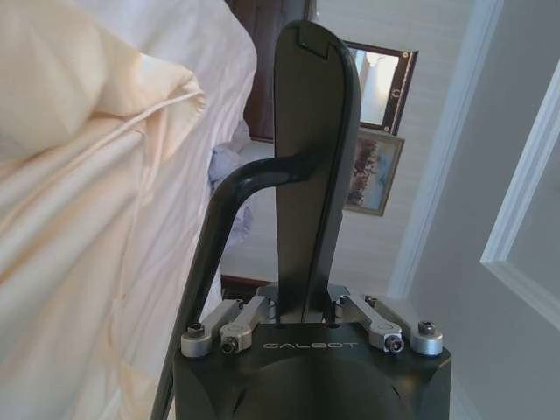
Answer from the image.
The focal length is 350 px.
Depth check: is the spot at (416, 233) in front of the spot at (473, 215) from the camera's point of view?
no
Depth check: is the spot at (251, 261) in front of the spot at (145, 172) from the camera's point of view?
no
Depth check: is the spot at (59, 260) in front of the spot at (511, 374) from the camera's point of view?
yes
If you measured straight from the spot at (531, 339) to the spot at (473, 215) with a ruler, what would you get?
3.5 feet
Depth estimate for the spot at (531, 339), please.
6.9 feet
